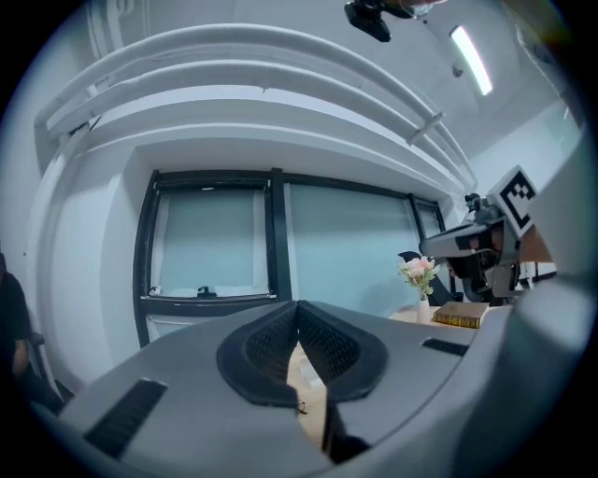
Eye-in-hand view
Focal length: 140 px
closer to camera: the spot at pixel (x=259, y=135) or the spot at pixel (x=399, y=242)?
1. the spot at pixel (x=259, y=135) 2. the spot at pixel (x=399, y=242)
1
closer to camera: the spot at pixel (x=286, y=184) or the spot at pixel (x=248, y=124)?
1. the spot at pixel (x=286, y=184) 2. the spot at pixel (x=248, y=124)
2
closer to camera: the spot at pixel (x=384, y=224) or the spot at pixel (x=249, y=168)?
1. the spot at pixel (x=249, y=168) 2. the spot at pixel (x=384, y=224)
1
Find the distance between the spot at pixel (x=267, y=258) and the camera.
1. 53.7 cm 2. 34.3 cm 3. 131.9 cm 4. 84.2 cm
4
